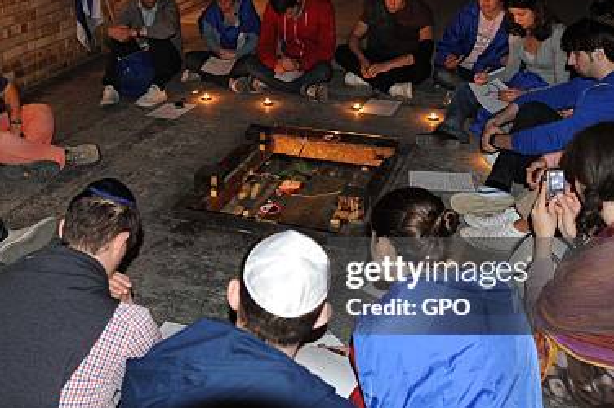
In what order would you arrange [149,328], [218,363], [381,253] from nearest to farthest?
[218,363] → [149,328] → [381,253]

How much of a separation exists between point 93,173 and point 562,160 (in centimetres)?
364

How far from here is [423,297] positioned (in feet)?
7.39

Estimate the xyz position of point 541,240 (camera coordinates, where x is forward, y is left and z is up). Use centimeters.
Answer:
(322, -105, -16)

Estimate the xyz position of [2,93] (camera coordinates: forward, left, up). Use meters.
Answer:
(5.44, 2.54, 0.92)

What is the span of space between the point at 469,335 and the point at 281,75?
521 cm

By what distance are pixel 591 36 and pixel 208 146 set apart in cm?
309

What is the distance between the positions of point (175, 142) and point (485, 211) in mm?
2744

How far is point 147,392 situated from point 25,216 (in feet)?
10.8

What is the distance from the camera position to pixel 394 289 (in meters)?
2.35

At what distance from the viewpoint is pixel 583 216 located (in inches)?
117

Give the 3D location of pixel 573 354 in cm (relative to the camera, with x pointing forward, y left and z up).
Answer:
(298, -110, -62)

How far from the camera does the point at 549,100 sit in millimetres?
5171

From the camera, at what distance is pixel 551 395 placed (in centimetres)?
329

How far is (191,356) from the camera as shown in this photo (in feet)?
5.95

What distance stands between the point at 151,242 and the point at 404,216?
2374 millimetres

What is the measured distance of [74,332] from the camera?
203 cm

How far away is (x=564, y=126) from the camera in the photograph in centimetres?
452

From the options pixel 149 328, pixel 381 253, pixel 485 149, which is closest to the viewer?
pixel 149 328

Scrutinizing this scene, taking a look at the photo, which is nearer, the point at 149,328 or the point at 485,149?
the point at 149,328

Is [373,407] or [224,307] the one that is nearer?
[373,407]

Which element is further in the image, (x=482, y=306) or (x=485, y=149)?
(x=485, y=149)
